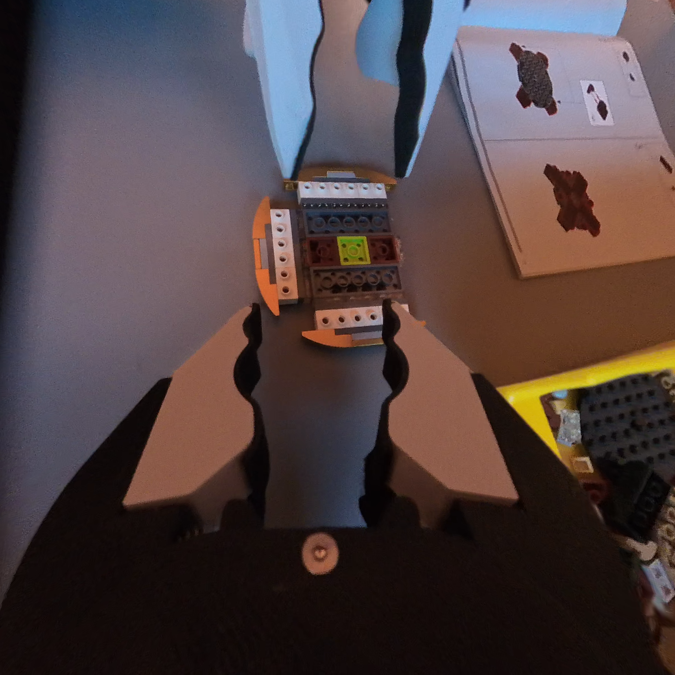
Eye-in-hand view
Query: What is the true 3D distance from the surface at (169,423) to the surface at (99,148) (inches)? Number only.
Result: 6.4
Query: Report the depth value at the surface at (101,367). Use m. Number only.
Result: 0.135
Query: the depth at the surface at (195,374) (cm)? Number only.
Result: 9.2
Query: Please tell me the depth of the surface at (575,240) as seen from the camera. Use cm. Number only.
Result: 21.4
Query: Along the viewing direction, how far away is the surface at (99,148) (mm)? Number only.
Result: 154
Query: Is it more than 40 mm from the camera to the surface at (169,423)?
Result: Yes.
